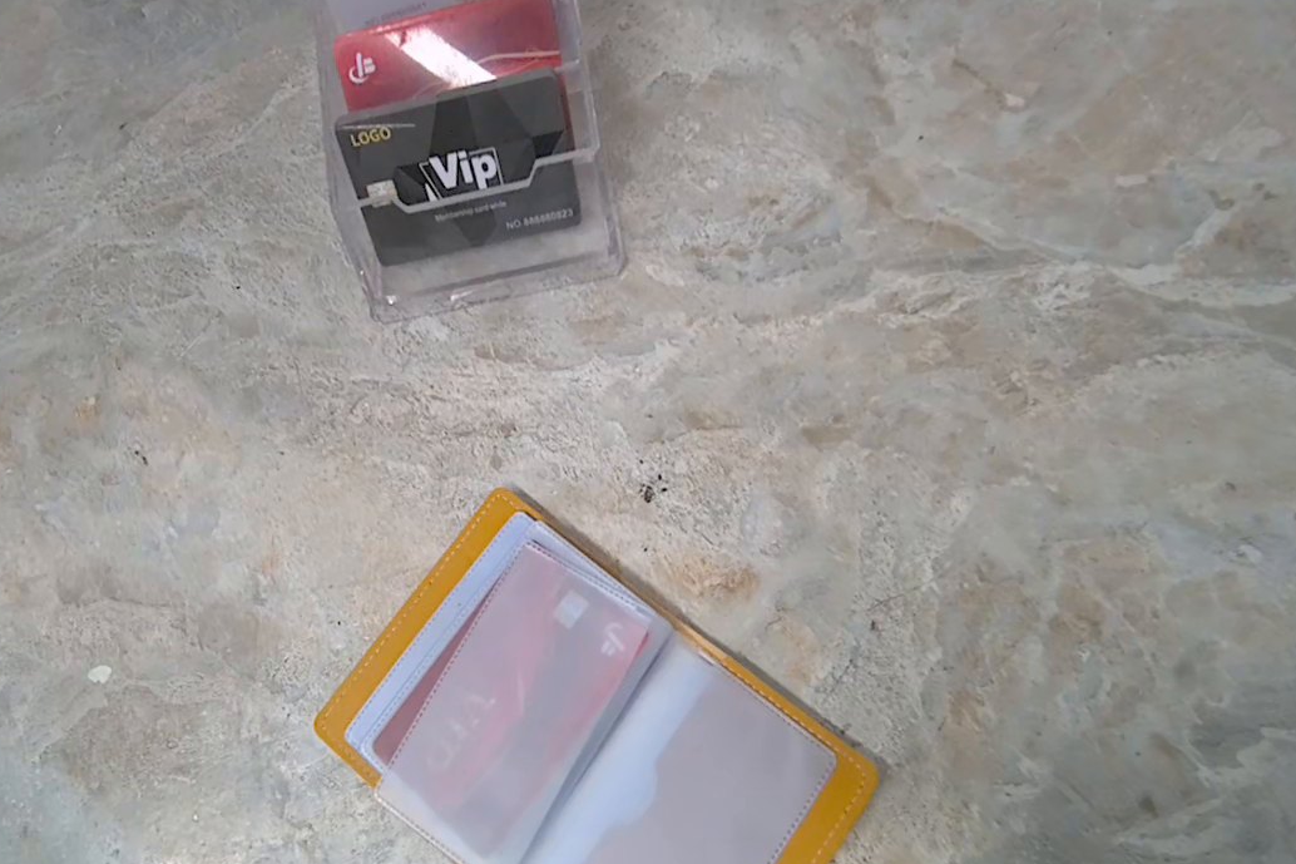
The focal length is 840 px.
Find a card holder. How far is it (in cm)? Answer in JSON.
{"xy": [618, 776], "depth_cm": 27.1}
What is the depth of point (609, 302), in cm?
33.9
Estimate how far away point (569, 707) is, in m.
0.277
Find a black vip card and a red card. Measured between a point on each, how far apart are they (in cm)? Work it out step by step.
Black vip card: pixel (460, 149), depth ~ 32.4 cm
Red card: pixel (485, 40), depth ~ 32.0 cm
Difference across the image ~ 3.9 cm
Depth difference = 32.4 - 32.0 = 0.4 cm
Distance = sqrt(difference across the image**2 + depth difference**2) = sqrt(3.9**2 + 0.4**2) = 3.9 cm
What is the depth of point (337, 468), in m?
0.334
